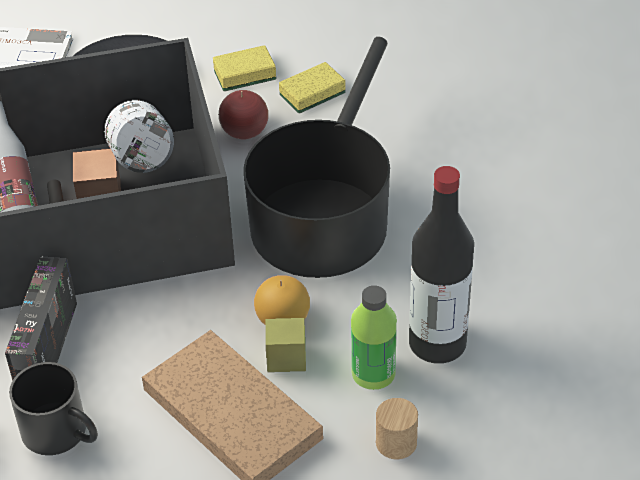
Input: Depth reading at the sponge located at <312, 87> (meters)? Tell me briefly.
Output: Looks like 2.24 m.
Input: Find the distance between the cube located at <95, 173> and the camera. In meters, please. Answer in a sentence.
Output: The camera is 2.06 m from the cube located at <95, 173>.
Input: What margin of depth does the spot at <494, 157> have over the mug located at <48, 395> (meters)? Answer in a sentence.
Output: The spot at <494, 157> is 0.32 m farther back.
